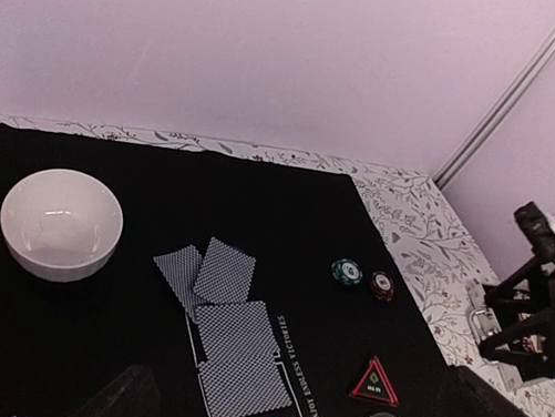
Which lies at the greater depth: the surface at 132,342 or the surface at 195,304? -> The surface at 195,304
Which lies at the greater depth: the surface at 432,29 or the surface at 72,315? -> The surface at 432,29
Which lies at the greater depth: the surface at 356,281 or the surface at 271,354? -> The surface at 356,281
